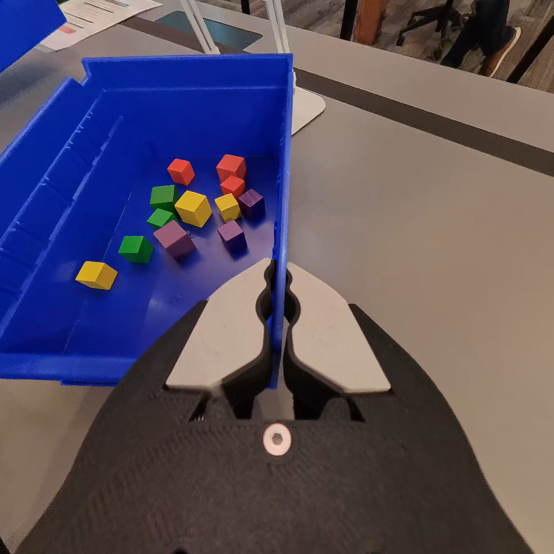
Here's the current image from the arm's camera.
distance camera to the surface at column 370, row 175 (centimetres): 29
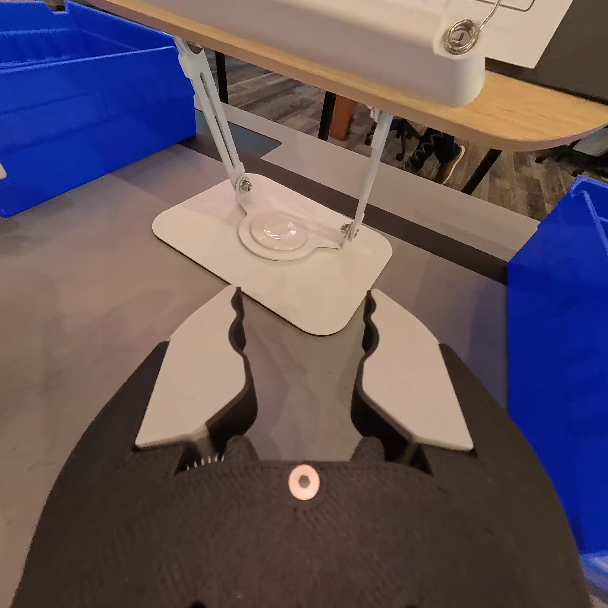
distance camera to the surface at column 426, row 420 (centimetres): 7
